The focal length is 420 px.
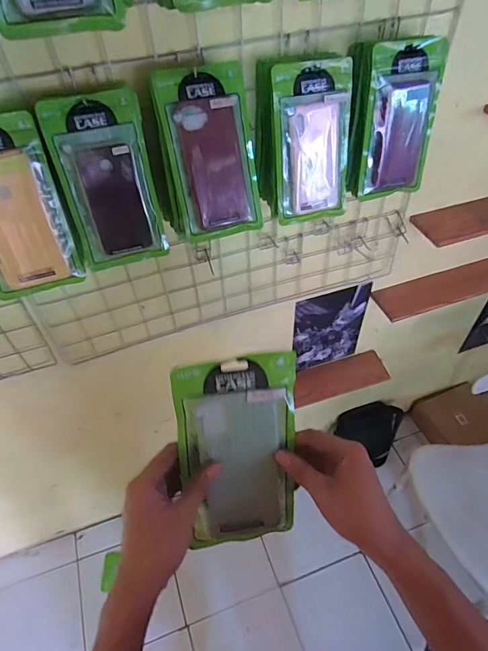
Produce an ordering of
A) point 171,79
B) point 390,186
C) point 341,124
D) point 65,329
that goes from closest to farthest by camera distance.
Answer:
point 171,79 < point 341,124 < point 390,186 < point 65,329

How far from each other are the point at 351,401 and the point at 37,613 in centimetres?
122.5

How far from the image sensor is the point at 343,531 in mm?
370

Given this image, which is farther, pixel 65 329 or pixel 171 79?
pixel 65 329

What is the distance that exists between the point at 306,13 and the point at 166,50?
0.621 ft

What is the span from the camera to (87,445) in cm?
110.2

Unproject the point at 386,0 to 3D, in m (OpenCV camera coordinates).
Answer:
(0.194, -0.442, 0.571)

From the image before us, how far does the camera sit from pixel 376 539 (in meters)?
0.361

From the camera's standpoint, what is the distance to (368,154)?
631 millimetres

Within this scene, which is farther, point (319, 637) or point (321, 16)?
point (319, 637)

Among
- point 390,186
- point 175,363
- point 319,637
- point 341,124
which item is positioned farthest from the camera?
point 319,637

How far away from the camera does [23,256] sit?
1.751ft

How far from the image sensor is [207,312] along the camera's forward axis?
883mm

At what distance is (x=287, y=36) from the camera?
0.560 m

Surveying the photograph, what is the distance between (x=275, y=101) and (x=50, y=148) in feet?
0.953

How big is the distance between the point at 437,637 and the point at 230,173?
1.777 feet

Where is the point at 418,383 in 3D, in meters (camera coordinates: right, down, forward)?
(0.666, 0.222, 1.602)

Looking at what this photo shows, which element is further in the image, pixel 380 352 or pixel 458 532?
pixel 380 352

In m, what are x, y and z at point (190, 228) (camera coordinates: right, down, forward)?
(-0.074, -0.133, 0.577)

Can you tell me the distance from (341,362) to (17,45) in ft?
3.297

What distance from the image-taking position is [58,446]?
1076mm

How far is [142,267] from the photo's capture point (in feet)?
2.498

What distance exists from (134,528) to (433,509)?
3.131 ft
